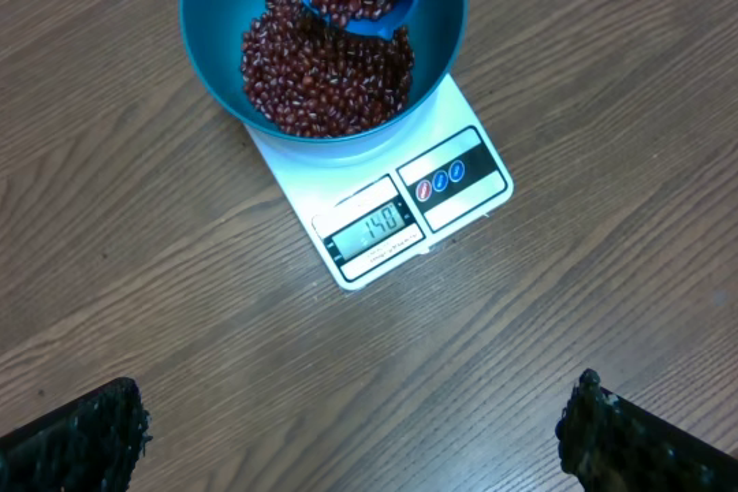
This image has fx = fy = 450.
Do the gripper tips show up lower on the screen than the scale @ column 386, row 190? Yep
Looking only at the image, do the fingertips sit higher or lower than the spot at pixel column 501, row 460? Higher
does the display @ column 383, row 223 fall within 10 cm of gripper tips Nope
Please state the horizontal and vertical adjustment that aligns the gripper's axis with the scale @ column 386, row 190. 1.8 cm to the right and 3.6 cm down
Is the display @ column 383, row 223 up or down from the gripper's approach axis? Down
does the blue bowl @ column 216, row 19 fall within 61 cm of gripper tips Yep
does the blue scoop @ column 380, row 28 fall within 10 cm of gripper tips Nope
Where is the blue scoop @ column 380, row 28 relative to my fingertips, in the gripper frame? 1.0 cm to the right, 7.3 cm up and 19.3 cm forward
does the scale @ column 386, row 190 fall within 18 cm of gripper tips Nope
